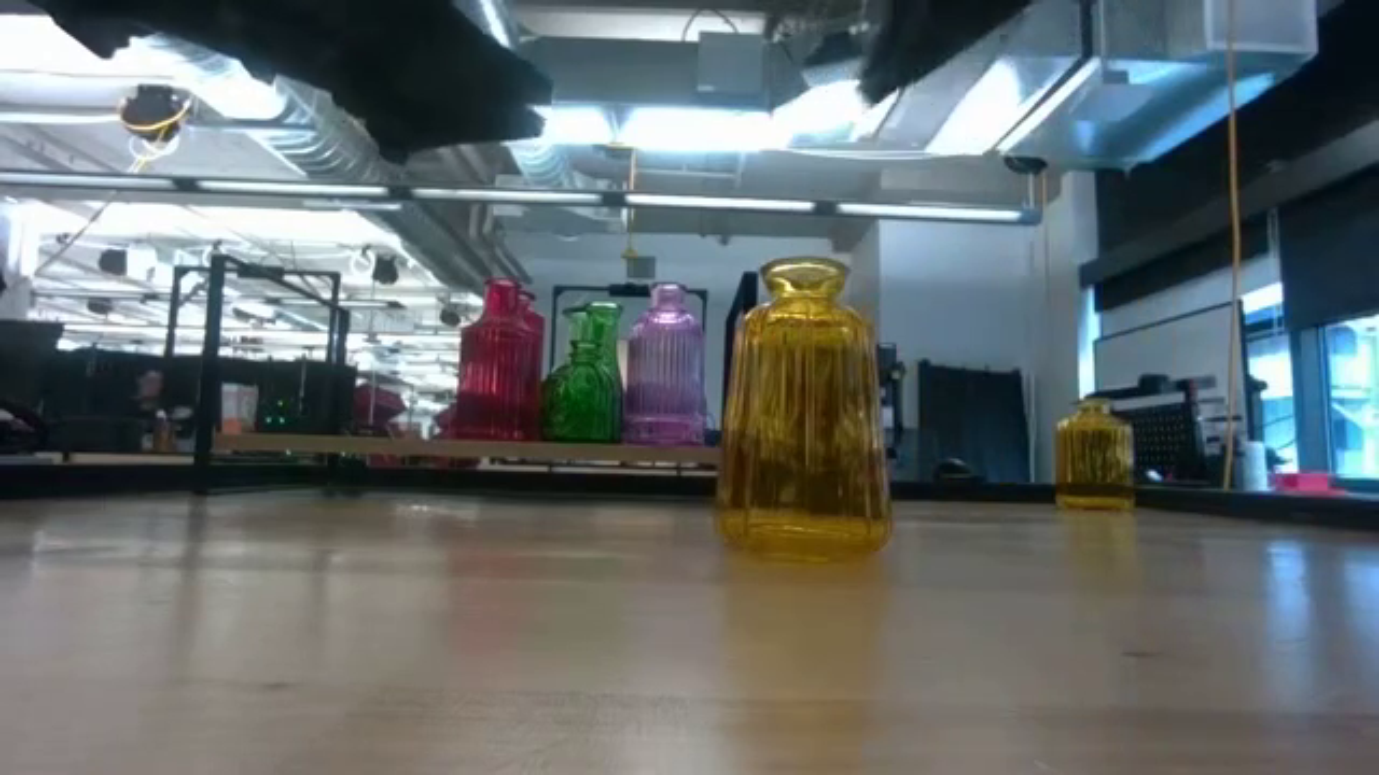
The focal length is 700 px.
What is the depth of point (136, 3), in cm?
31.7
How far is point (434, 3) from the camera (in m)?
0.323
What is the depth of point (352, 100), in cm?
36.1
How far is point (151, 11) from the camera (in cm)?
32.0
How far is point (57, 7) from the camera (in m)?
0.308
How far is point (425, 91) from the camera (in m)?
0.333
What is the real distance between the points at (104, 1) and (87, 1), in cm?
0.7
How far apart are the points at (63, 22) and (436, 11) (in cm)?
15.9
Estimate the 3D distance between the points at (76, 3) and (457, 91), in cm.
16.4
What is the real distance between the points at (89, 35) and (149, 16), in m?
0.028
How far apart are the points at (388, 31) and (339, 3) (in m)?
0.040
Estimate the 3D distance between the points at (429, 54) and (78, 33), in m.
0.153
